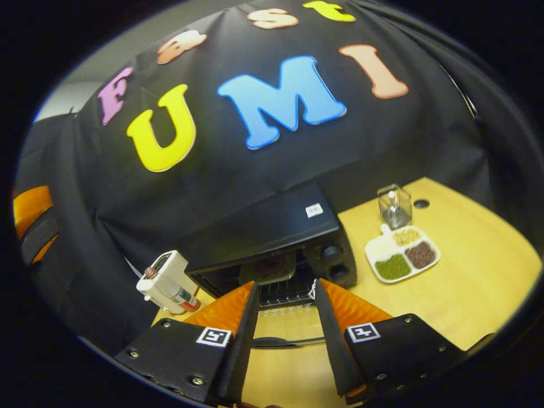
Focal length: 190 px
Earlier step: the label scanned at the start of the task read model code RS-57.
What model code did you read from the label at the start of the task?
The model code on the label was RS-57.
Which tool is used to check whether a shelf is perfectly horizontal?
A spirit level
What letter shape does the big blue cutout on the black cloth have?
The big blue cutout is shaped like the letter M.
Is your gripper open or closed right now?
It is open.
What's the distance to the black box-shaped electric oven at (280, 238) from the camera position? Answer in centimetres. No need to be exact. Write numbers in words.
Thirty-two centimetres.
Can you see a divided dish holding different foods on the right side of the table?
Yes, there is a white divided dish with different foods in it on the right.
